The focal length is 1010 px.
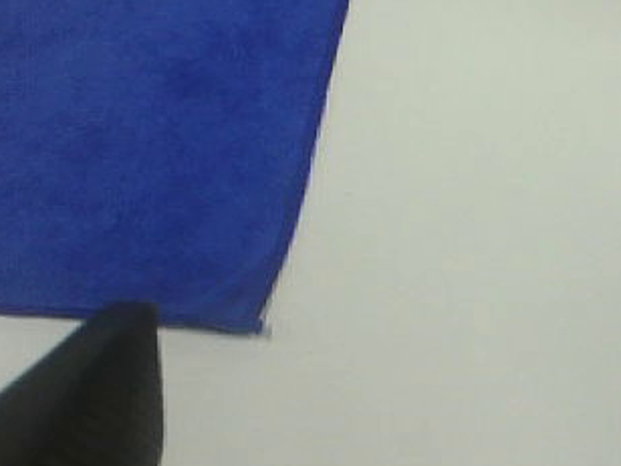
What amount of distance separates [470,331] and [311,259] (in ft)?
0.227

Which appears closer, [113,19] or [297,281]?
[297,281]

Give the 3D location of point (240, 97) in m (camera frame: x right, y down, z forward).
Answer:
(-0.031, -0.060, 0.450)

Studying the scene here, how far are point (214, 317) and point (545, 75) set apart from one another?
177mm

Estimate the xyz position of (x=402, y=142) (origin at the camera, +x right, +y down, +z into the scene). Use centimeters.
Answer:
(3.9, -3.8, 42.8)

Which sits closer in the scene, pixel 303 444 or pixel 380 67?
pixel 303 444

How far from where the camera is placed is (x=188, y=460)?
1.207ft

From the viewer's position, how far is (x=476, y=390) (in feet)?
1.202

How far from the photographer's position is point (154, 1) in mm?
484

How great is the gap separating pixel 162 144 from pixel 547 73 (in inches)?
6.75

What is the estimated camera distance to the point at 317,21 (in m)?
0.468

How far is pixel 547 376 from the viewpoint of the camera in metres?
0.365

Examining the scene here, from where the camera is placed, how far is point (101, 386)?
0.103 meters

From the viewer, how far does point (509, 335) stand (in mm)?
375

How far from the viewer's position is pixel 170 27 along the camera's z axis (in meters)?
0.474

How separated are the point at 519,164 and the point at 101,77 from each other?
19.2 centimetres

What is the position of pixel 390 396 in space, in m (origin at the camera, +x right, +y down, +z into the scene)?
(0.029, 0.058, 0.369)

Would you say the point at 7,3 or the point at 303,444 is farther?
the point at 7,3

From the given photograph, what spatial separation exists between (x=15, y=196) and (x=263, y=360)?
13.2cm

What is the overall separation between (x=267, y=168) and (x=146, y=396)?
0.315 metres

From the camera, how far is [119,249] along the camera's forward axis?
1.365 feet
